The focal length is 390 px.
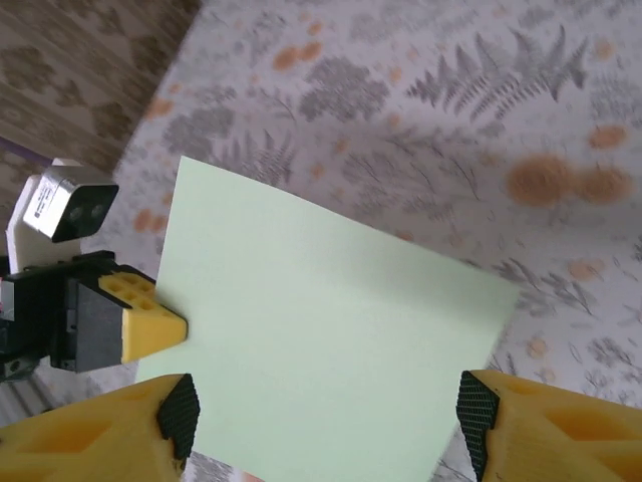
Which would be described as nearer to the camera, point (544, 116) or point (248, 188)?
point (248, 188)

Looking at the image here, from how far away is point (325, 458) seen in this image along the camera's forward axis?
0.771 ft

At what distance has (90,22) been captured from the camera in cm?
63.8

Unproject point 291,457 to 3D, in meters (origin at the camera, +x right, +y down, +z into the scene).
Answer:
(-0.020, 0.136, 0.244)

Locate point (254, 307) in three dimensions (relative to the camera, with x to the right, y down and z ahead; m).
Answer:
(-0.042, 0.040, 0.234)

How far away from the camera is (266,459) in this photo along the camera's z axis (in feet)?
0.824

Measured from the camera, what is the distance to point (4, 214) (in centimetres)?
61.3

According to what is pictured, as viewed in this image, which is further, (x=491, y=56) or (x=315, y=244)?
(x=491, y=56)

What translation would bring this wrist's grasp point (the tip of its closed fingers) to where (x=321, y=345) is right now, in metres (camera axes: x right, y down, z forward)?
(-0.003, 0.024, 0.129)

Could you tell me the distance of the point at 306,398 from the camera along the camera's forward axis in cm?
23.2

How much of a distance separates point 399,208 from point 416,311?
17.7 cm

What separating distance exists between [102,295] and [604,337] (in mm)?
319

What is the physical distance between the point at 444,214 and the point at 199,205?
0.207 metres

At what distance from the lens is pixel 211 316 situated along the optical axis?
0.808ft

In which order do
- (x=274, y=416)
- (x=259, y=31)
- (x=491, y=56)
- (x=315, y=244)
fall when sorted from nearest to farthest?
(x=315, y=244), (x=274, y=416), (x=491, y=56), (x=259, y=31)

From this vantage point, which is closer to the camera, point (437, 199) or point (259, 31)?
point (437, 199)

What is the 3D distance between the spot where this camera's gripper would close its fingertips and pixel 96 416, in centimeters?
4.8

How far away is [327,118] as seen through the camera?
1.468 ft

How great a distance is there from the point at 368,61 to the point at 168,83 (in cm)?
39.8

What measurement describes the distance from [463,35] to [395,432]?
0.372 metres

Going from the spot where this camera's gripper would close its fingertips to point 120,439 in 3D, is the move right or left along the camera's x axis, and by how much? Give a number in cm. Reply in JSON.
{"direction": "left", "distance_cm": 3.4}

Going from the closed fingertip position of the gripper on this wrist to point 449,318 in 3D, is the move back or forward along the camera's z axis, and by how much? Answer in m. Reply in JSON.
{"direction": "forward", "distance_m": 0.102}

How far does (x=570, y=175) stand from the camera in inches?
11.70

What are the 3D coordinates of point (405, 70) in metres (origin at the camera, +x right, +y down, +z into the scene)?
(0.087, -0.180, 0.413)

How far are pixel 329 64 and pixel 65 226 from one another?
35.7cm

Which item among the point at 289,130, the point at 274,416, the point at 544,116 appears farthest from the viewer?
the point at 289,130

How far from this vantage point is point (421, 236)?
0.342 m
